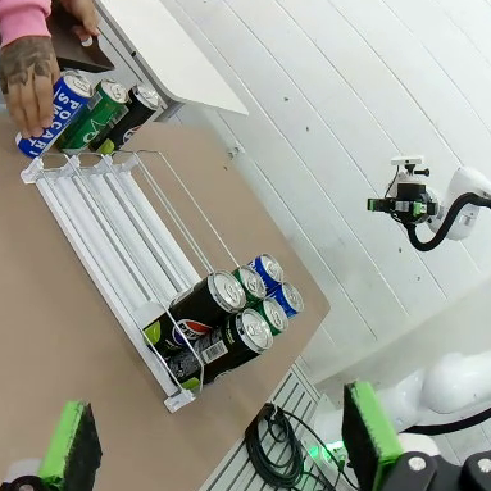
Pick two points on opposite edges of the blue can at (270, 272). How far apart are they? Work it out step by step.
Real size ≈ 5.2 cm
Edge pixels: (258, 256), (279, 285)
Size in the image = √((279 - 258)² + (285 - 256)²) = 36 px
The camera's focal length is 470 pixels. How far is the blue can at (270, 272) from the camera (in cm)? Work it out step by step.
Distance = focal length · real size / size in the image = 470 · 5.2 / 36 = 67.9 cm
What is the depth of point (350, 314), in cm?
215.3
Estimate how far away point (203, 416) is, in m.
0.606
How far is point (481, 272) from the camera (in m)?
1.862
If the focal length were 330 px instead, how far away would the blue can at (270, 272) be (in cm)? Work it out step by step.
Distance = focal length · real size / size in the image = 330 · 5.2 / 36 = 47.7 cm
